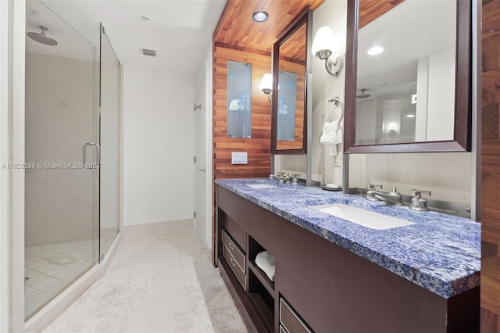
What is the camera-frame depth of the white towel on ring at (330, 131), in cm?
142.6
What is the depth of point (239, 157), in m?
2.188
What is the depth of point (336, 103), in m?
1.443
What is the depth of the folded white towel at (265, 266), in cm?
127.4
